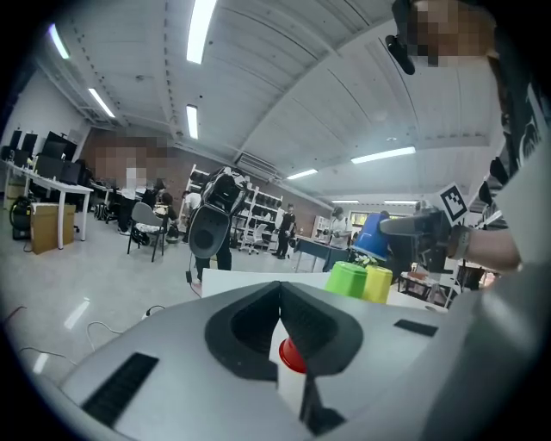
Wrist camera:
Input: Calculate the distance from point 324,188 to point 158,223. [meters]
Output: 5.09 metres
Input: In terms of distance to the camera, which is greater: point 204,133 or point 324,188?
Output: point 324,188
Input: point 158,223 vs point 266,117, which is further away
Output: point 266,117
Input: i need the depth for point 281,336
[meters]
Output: 0.18 metres
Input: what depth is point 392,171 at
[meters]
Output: 2.53 metres
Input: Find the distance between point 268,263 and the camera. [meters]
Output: 3.01 metres
